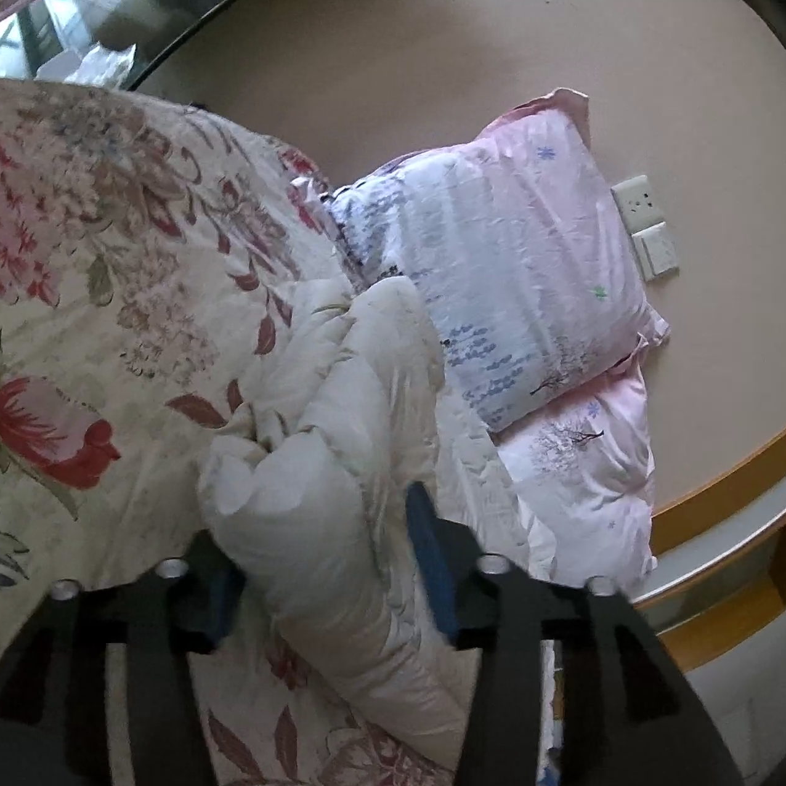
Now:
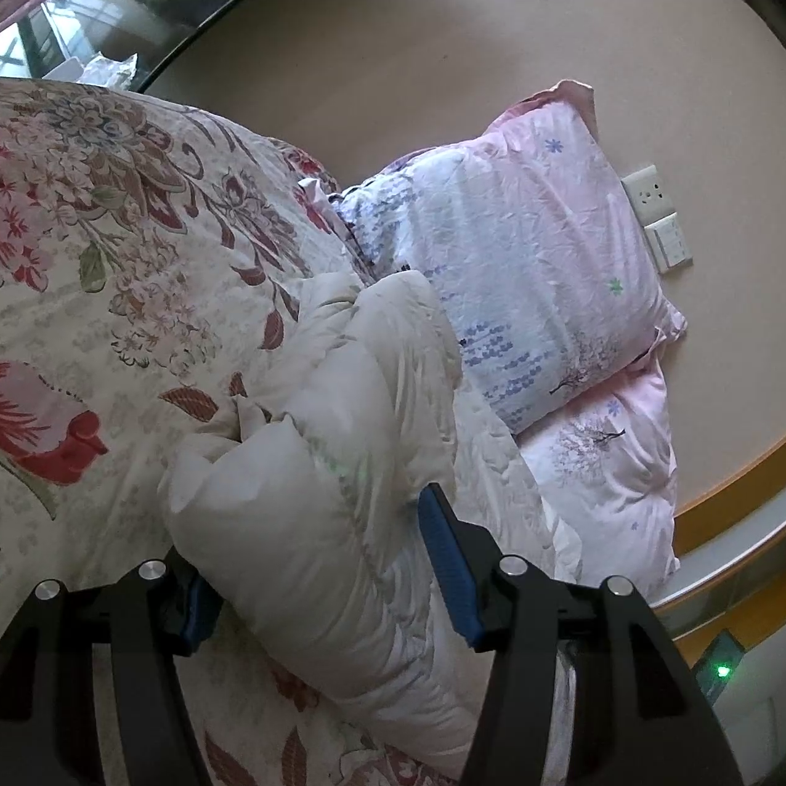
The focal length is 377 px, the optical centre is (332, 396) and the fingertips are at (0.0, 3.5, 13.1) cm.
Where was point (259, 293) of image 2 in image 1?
[253, 299]
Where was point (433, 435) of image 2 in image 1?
[418, 440]
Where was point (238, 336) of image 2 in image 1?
[233, 343]
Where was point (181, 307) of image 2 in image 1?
[182, 317]
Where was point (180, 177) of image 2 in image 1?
[179, 184]
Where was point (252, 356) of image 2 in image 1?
[247, 362]
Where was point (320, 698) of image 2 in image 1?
[309, 679]
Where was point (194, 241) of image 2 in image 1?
[193, 249]
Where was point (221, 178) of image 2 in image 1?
[218, 182]
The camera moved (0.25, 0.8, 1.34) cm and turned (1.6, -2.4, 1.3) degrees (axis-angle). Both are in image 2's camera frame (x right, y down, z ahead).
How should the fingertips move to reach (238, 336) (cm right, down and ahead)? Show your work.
Same point in image 1: (233, 343)
Lens distortion: small
With the camera's turn undone = (233, 343) rotated by (-1.6, 2.4, -1.3) degrees = (249, 356)
Disparity in y = 356 − 336 = 20 px
Pixels from centre = 356 − 396 = -40 px
Depth = (focal length × move down − pixels from centre × move ahead) ÷ disparity = (377 × 0.8 − (-40) × 1.34) ÷ 20 = (301.6 − (-53.6)) ÷ 20 = 355.2 ÷ 20 = 17.8 cm
Right of the camera ≈ -4.6 cm
Down from the camera ≈ -2.9 cm
From the fingertips = (right, down, depth) − fingertips = (-4.6, -2.9, 17.8) − (0.0, 3.5, 13.1) = (-4.6, -6.4, 4.7) cm
Between the fingers? no
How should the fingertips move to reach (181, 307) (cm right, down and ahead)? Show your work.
Same point in image 1: (182, 317)
Lens distortion: small
With the camera's turn undone = (182, 317) rotated by (-1.6, 2.4, -1.3) degrees = (199, 332)
Disparity in y = 332 − 307 = 25 px
Pixels from centre = 332 − 396 = -64 px
Depth = (focal length × move down − pixels from centre × move ahead) ÷ disparity = (377 × 0.8 − (-64) × 1.34) ÷ 25 = (301.6 − (-85.76)) ÷ 25 = 387.36 ÷ 25 = 15.5 cm
Right of the camera ≈ -6.7 cm
Down from the camera ≈ -3.9 cm
From the fingertips = (right, down, depth) − fingertips = (-6.7, -3.9, 15.5) − (0.0, 3.5, 13.1) = (-6.7, -7.4, 2.4) cm
Between the fingers? no
